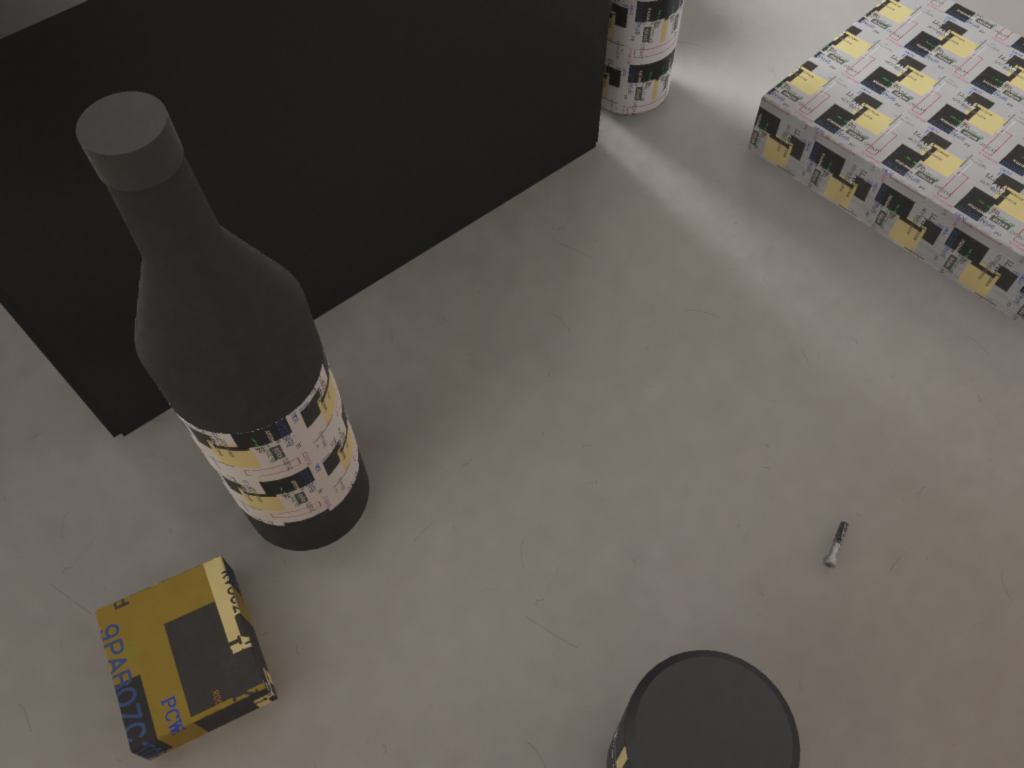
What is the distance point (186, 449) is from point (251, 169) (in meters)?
0.190

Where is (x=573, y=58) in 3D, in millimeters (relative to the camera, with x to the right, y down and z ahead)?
(42, -222, 614)

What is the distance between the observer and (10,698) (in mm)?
498

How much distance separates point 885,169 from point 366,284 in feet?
1.209

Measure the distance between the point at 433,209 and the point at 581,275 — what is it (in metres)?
0.114

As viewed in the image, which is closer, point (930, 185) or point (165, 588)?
point (165, 588)

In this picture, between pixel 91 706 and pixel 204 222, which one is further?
pixel 91 706

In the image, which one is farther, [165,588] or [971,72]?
[971,72]

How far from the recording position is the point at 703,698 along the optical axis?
38.7 centimetres

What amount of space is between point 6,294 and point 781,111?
517 mm

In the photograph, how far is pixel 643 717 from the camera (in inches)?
15.11

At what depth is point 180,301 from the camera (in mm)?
354

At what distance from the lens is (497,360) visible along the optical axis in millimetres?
608

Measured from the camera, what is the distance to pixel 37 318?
1.550 feet

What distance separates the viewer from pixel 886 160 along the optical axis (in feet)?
2.051

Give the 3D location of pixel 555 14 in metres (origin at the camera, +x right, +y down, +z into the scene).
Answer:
(0.028, -0.234, 0.572)

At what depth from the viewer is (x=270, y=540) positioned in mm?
536
